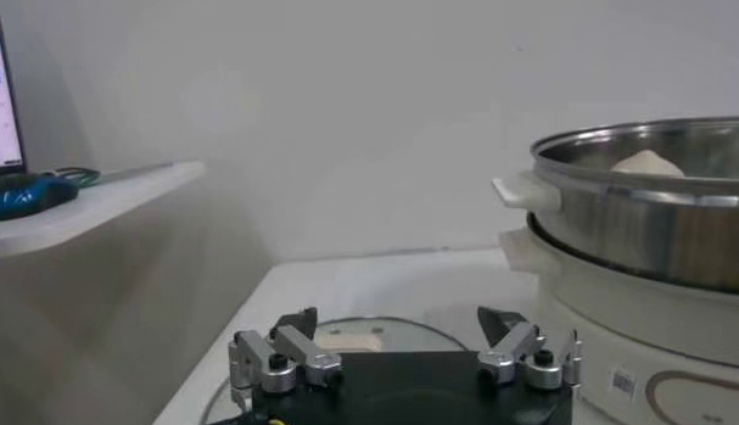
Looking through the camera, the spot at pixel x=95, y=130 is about 725 millimetres away.
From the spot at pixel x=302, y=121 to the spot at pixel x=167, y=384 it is 663 millimetres.
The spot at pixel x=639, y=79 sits 621 millimetres from the camera.
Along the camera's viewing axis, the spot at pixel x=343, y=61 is 654 millimetres out.
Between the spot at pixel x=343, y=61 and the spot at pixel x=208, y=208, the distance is 363 millimetres.
